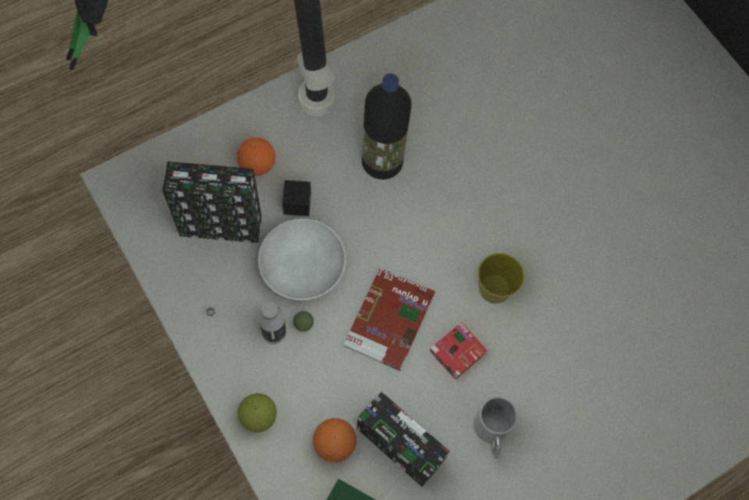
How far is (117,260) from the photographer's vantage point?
8.457 feet

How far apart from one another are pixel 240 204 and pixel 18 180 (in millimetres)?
1182

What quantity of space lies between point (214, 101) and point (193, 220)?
3.347 feet

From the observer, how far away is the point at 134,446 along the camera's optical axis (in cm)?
239.3

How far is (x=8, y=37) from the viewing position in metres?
2.828

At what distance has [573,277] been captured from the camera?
1915 mm

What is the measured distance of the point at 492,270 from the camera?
1893mm

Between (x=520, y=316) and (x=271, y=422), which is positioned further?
(x=520, y=316)

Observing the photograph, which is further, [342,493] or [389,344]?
[389,344]

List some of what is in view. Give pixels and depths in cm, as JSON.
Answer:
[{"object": "bowl", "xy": [302, 259], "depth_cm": 190.2}, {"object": "box", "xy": [458, 351], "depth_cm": 182.0}]

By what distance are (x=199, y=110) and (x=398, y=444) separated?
4.684 ft

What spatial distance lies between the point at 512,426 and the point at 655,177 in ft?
2.138

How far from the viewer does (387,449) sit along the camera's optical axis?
171.5 centimetres

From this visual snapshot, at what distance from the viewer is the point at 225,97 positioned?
278.1 cm

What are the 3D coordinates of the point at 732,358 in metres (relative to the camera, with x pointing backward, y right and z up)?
(-1.864, 0.699, -0.213)

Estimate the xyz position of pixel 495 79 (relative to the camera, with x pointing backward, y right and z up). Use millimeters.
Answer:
(-2083, 265, 372)

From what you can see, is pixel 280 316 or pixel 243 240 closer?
pixel 280 316

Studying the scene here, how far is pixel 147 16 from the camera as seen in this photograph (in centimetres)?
287.6
